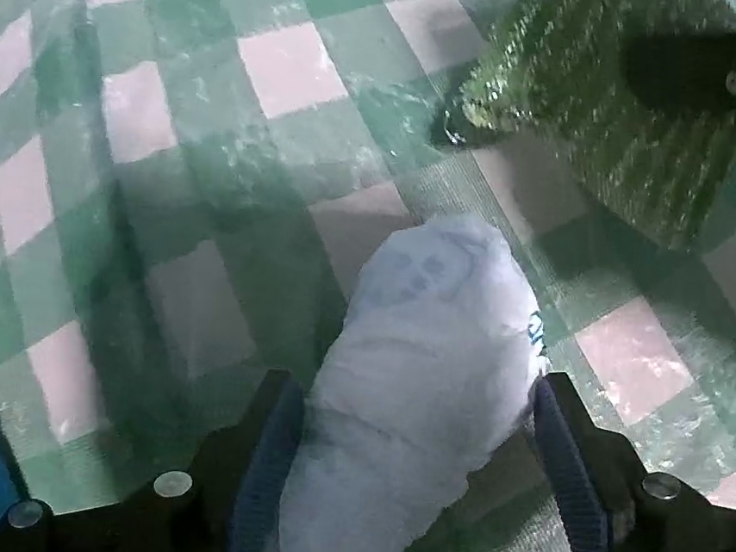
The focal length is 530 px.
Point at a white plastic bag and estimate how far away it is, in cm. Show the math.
Location: (434, 362)
Edge pixels: (321, 369), (499, 444)
Size in the image = sqrt((499 - 321)**2 + (444 - 369)**2) = 193 px
True size ~ 4.2 cm
Depth = focal length * true size / size in the image = 530 * 4.2 / 193 = 11.5 cm
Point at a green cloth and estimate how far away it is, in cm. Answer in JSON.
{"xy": [195, 90], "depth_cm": 15.8}
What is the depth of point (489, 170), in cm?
17.6
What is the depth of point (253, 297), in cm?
14.2
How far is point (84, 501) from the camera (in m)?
0.131
